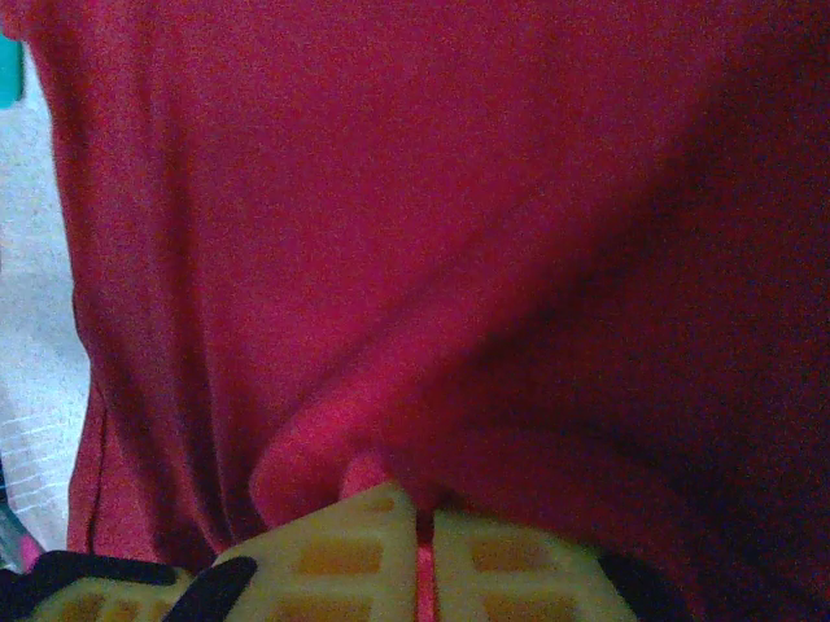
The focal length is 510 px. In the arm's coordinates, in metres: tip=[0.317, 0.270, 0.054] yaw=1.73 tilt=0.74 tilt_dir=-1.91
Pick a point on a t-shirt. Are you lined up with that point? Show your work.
T-shirt: pixel (490, 253)
Spot straight below the gripper: (522, 442)
Offset right in the image ≈ -0.005 m
Offset up in the image ≈ 0.045 m
Image right, in the arm's axes = (cos(yaw), sin(yaw)) = (cos(1.73), sin(1.73)) = (-0.159, 0.987)
Image up, in the arm's axes = (-sin(yaw), cos(yaw)) = (-0.987, -0.159)
Move = offset right * image right + offset up * image up = -0.005 * (-0.159, 0.987) + 0.045 * (-0.987, -0.159) = (-0.044, -0.012) m
Target = tip + move = (0.317, 0.270) + (-0.044, -0.012) = (0.273, 0.258) m
Length of the move = sqrt((-0.044)^2 + (-0.012)^2) = 0.046 m
Lined up (within 0.02 m)? 0.046 >= 0.02, so no
